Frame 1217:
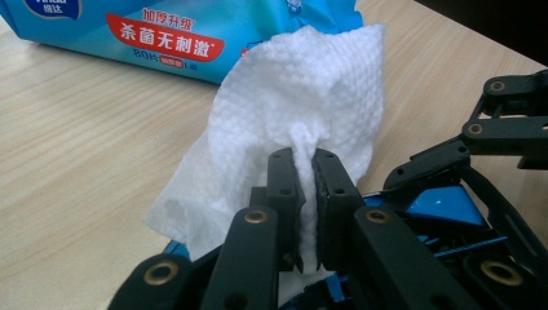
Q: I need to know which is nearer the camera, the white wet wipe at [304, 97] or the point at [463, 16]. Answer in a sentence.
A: That would be the white wet wipe at [304, 97].
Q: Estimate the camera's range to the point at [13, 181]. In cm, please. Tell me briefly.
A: Approximately 12.3 centimeters.
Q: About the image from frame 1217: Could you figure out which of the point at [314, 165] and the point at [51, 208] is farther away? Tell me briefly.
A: The point at [51, 208], by depth.
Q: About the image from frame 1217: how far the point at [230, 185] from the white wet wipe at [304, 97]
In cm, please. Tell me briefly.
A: roughly 3.7 centimeters
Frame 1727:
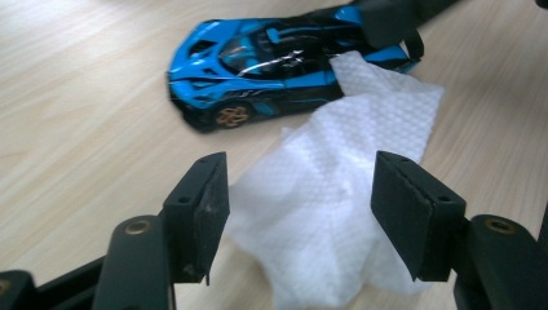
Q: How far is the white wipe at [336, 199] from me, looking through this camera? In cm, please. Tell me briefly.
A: Around 13.3 centimeters.
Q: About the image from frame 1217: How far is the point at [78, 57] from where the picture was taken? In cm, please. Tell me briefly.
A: About 17.0 centimeters from the camera.
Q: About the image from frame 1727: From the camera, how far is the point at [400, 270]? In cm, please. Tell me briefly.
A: Looks like 12.8 centimeters.
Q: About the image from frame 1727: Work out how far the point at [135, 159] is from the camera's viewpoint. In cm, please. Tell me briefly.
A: Roughly 15.0 centimeters.
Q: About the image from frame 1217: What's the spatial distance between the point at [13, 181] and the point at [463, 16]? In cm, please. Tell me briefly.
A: Just about 41.8 centimeters.
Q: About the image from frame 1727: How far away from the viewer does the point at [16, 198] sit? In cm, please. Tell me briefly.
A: Depth: 13.6 centimeters.
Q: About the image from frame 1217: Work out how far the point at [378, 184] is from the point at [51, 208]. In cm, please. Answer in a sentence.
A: The distance is about 15.6 centimeters.
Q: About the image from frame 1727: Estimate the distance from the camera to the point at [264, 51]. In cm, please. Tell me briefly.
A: 15.9 centimeters or so.
